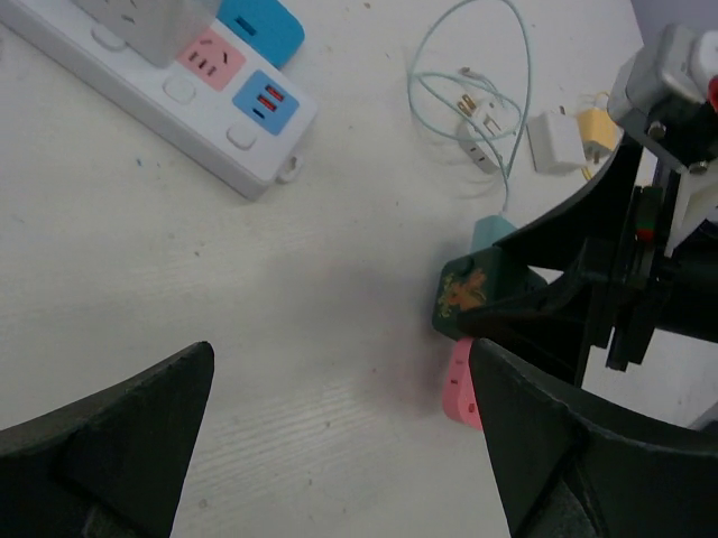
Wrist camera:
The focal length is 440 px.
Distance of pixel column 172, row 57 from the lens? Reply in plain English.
In camera coordinates, pixel column 172, row 57 has a depth of 24.3 cm.
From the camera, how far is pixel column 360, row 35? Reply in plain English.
The camera is separated from pixel column 360, row 35 by 36.9 cm.
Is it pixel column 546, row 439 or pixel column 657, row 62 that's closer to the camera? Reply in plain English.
Looking at pixel column 546, row 439 and pixel column 657, row 62, the camera sits closer to pixel column 546, row 439.
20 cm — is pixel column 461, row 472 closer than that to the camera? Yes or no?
No
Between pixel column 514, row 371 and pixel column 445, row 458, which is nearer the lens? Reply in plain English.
Pixel column 445, row 458 and pixel column 514, row 371 differ in depth, and the closer of them is pixel column 514, row 371.
